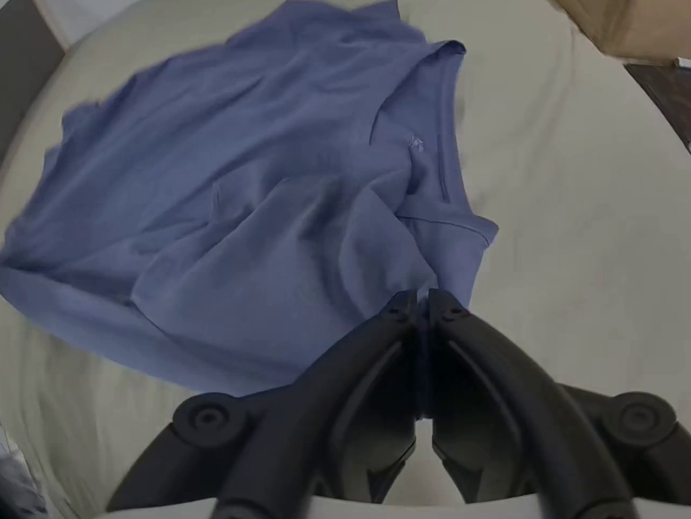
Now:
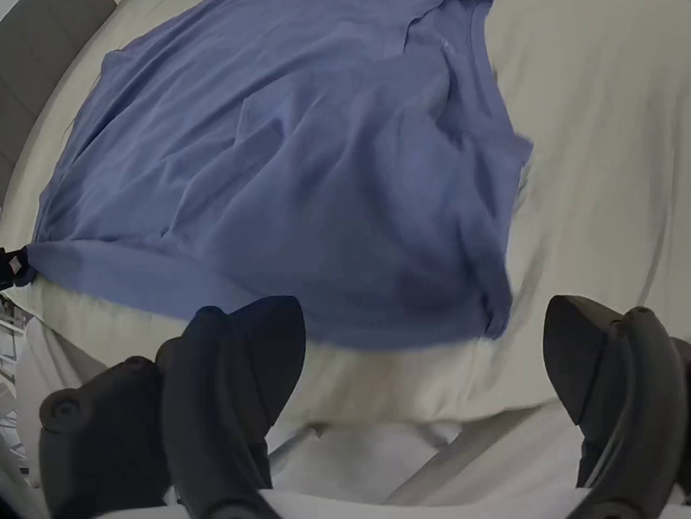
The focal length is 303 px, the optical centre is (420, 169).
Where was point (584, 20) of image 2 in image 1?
[639, 306]
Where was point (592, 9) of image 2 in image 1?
[651, 273]
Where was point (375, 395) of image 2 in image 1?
out of view
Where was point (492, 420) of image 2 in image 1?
out of view
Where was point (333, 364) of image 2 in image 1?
out of view
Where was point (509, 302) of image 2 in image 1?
out of view
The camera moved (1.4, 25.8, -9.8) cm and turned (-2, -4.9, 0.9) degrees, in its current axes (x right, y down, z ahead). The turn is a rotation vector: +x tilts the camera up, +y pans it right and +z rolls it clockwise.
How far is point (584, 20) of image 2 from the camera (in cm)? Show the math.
Match in image 1: (639, 306)
Lens distortion: too large to triangulate
Estimated depth ≈ 26.8 cm
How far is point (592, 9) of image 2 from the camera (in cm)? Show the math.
Match in image 1: (651, 273)
Lens distortion: too large to triangulate
Estimated depth ≈ 27.9 cm
